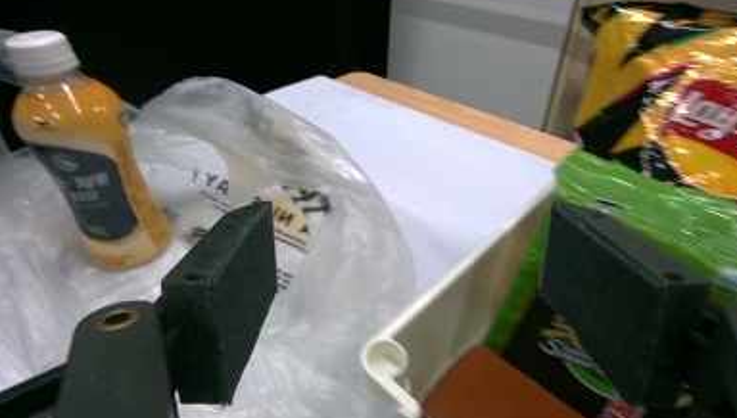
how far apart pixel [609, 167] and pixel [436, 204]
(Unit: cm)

21 cm.

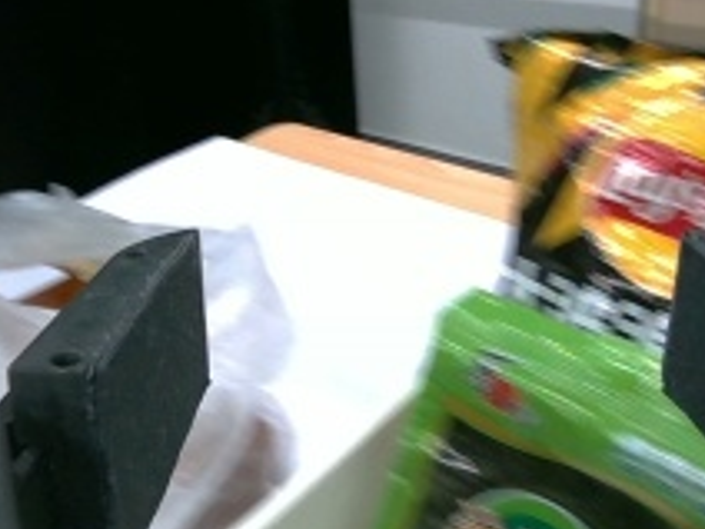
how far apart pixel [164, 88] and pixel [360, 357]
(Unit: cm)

133 cm.

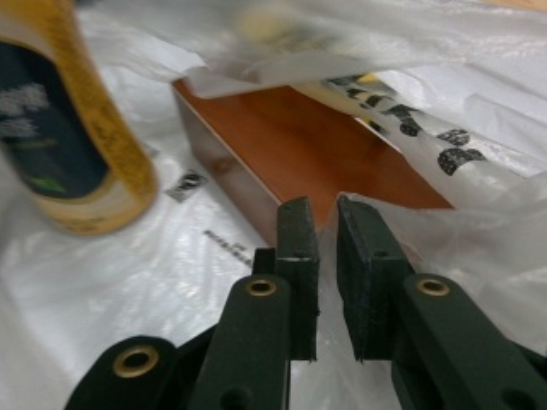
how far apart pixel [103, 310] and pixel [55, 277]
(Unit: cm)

3 cm.

